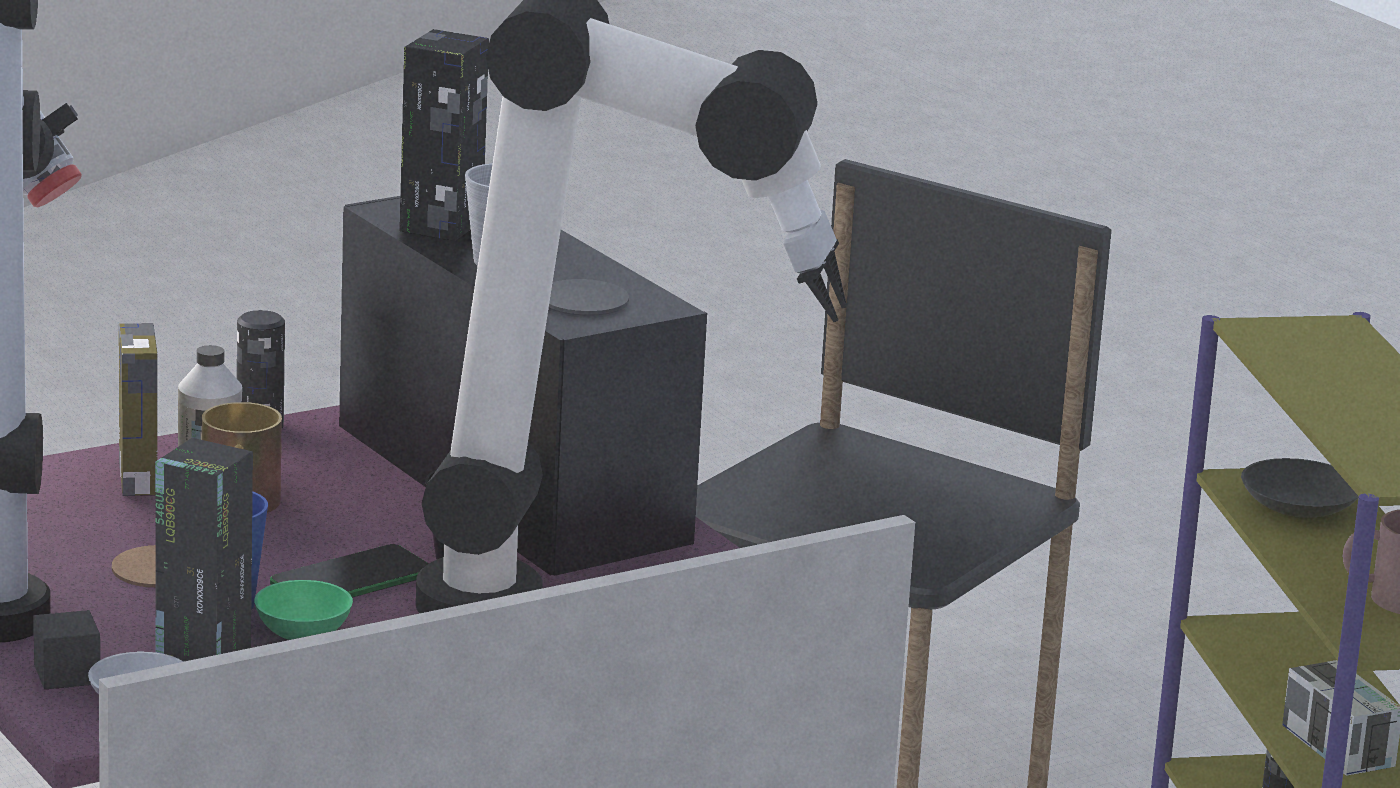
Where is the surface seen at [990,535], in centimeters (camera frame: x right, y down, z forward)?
(38.7, 18.8, 512.6)

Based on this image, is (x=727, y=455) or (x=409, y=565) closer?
(x=409, y=565)

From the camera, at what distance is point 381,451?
14.032 feet

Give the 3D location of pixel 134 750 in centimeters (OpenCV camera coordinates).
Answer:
(-50.3, 31.7, 342.8)

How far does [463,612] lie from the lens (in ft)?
11.720

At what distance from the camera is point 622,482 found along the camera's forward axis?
4.018m

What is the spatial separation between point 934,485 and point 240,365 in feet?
4.266

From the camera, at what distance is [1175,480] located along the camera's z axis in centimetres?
652.0

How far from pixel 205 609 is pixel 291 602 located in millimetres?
163

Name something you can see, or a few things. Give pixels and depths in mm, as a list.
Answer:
- cube [65, 648]: 3696 mm
- box [441, 131]: 4128 mm

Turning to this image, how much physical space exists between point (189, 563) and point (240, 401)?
0.488 m

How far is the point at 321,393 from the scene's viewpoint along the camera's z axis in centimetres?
667.7

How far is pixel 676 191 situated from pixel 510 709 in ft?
13.782

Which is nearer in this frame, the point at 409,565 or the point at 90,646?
the point at 90,646

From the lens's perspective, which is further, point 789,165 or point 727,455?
point 727,455

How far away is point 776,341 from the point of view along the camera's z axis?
23.048 ft

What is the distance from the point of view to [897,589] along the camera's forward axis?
3839 millimetres

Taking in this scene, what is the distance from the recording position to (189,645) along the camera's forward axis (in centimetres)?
375.2
